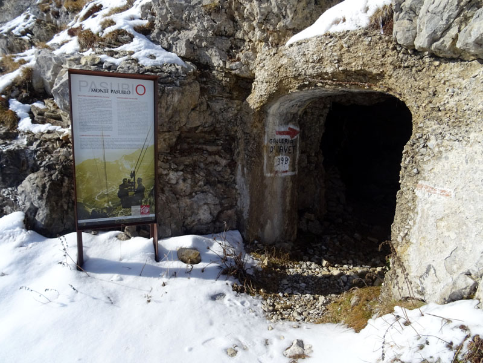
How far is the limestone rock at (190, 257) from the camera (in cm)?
471.9
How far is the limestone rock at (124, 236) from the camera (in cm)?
499.6
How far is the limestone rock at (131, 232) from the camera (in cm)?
514.8
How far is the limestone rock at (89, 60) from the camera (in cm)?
512.1
